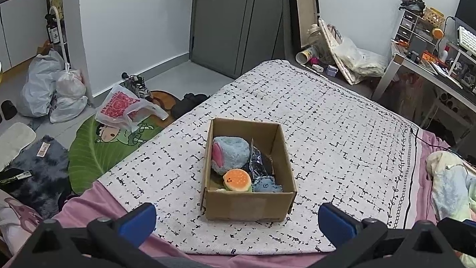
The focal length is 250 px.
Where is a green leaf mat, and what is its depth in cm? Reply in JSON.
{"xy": [103, 147], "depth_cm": 111.3}
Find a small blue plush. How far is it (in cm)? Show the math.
Position in the image: (266, 185)
Opposite edges: (253, 184), (277, 184)
Apparent size = 277 - 253 = 24 px
True size ≈ 4.8 cm
Distance = focal length * true size / apparent size = 250 * 4.8 / 24 = 50.0 cm
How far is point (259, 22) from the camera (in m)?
1.462
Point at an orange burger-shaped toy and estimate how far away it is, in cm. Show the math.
Position in the image: (237, 180)
Opposite edges: (223, 180), (251, 180)
Apparent size = 251 - 223 = 28 px
True size ≈ 5.2 cm
Distance = focal length * true size / apparent size = 250 * 5.2 / 28 = 46.4 cm
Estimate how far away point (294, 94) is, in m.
0.820
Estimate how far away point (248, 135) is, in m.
0.558
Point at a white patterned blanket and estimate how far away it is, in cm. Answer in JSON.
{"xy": [323, 129], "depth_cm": 69.8}
